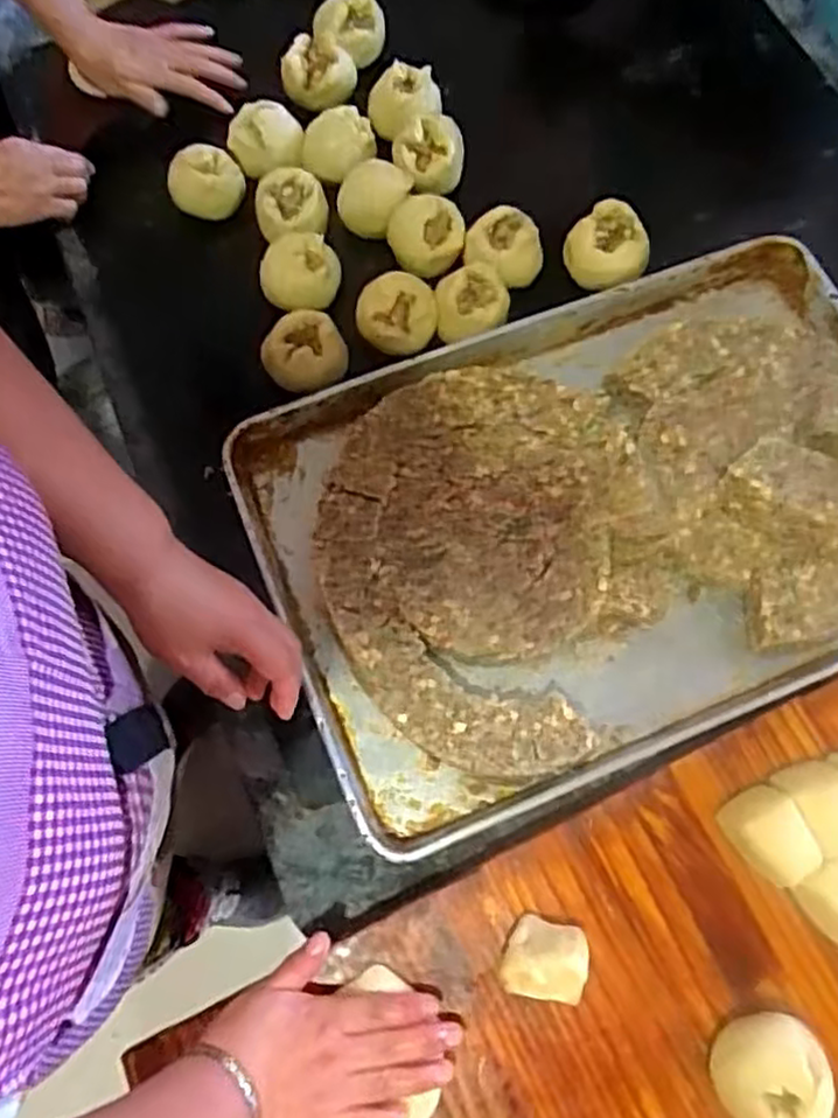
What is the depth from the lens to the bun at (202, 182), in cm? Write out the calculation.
Edges: (166, 183), (246, 183)
True span parallel to the image plane ≈ 8.1 cm
Span in pixels = 246 - 166 = 80 px
Focal length ≈ 820 px
Distance = focal length × true span / span in pixels = 820 × 8.1 / 80 = 83.0 cm
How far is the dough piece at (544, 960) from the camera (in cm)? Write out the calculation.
Edges: (502, 953), (589, 975)
True span parallel to the image plane ≈ 6.4 cm
Span in pixels = √((589 - 502)² + (975 - 953)²) = 90 px
Distance = focal length × true span / span in pixels = 820 × 6.4 / 90 = 58.3 cm
